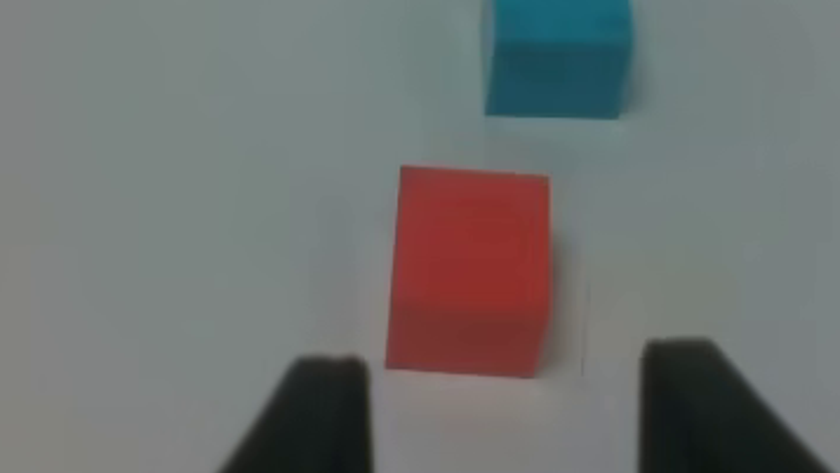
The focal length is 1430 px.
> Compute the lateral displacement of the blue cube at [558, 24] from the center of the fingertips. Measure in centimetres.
3.9 to the right
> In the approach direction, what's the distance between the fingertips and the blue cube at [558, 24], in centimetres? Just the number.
28.2
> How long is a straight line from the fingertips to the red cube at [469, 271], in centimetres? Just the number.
24.3
